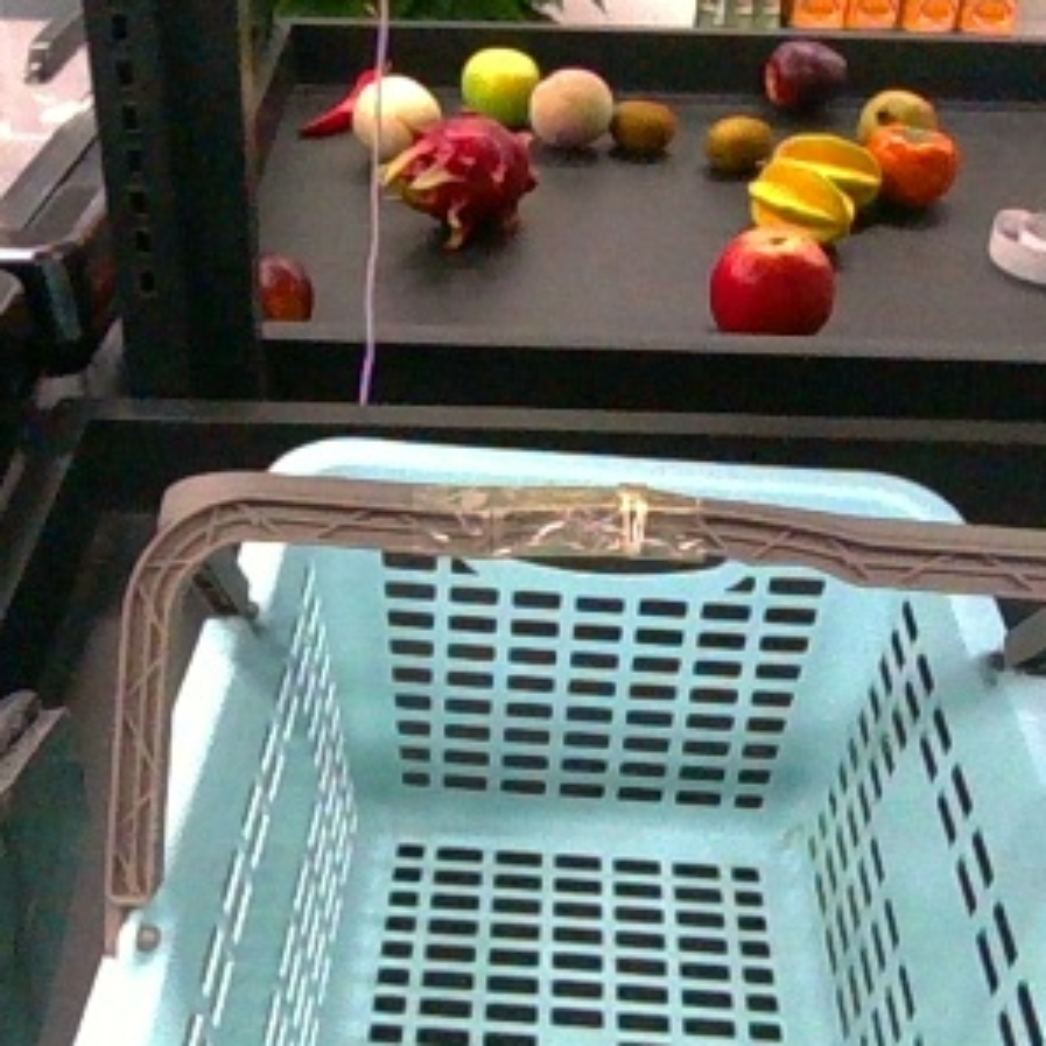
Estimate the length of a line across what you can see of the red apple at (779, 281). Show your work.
Actual size ≈ 9.6 cm
Opposite edges: (711, 281), (834, 281)
Size in the image = 834 − 711 = 123 px
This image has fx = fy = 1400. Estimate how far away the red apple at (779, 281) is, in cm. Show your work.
Distance from the camera = focal length × actual size / size in the image = 1400 × 9.6 / 123 = 109.3 cm
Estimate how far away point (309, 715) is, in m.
0.576
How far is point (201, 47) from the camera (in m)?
0.787
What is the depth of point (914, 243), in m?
1.320
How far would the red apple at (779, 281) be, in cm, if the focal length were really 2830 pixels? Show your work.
Distance from the camera = focal length × actual size / size in the image = 2830 × 9.6 / 123 = 220.9 cm
